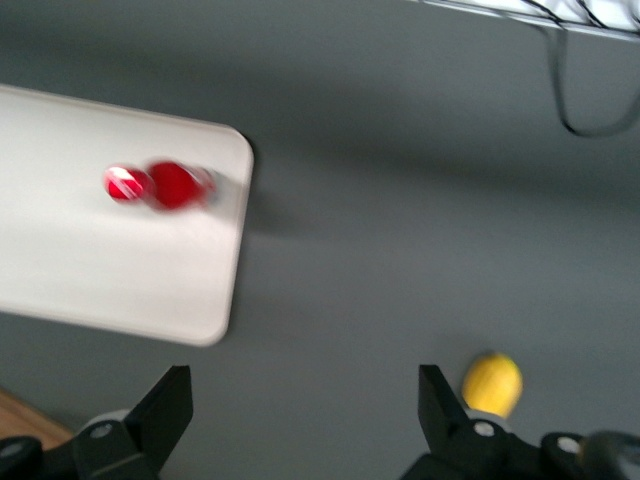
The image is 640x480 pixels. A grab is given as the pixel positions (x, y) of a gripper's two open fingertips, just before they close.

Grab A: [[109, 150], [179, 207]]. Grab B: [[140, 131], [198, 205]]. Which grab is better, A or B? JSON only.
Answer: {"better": "A", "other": "misses"}

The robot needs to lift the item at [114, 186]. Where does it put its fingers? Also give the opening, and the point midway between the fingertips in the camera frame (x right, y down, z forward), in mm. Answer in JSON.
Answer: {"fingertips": [[155, 158], [155, 216]], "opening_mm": 47, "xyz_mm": [-138, -44, 313]}

